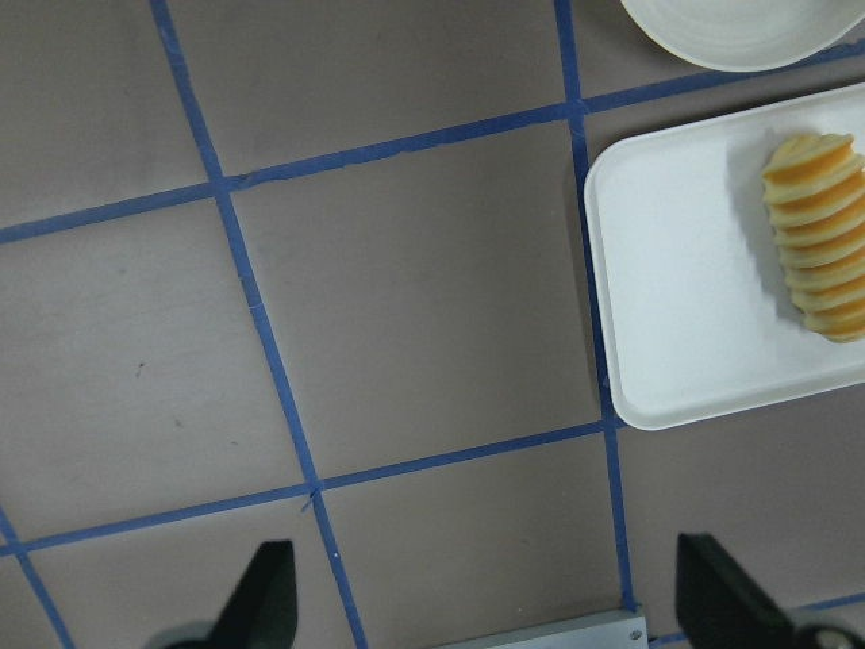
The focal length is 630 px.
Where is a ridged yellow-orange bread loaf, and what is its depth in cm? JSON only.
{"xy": [812, 176], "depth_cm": 39.5}
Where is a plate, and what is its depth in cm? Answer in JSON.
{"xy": [707, 338], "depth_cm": 47.1}
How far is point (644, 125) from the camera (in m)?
0.416
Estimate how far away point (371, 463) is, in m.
0.494
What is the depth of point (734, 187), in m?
0.432
